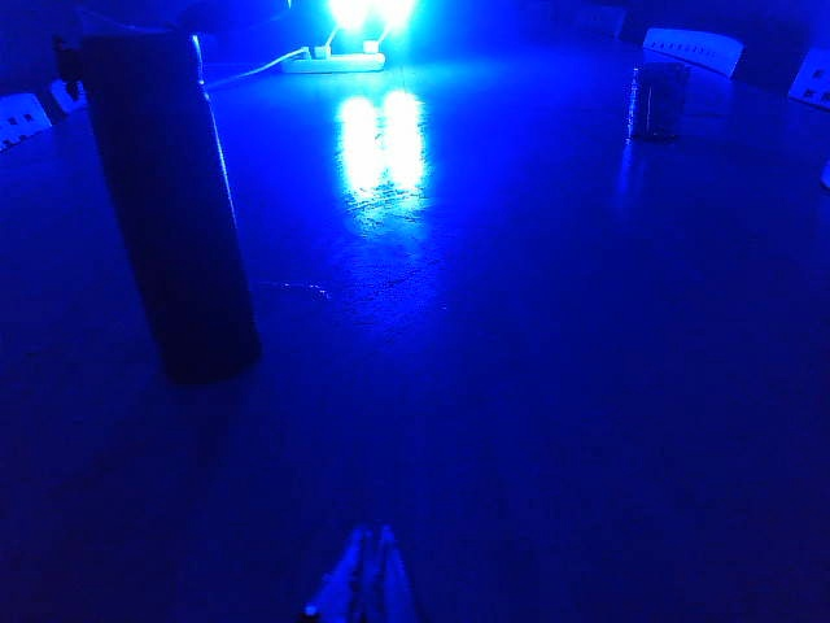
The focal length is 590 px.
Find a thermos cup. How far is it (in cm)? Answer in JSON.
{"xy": [170, 209], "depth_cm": 32.9}
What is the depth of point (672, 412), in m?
0.336
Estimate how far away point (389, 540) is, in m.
0.268
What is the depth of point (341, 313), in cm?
45.6
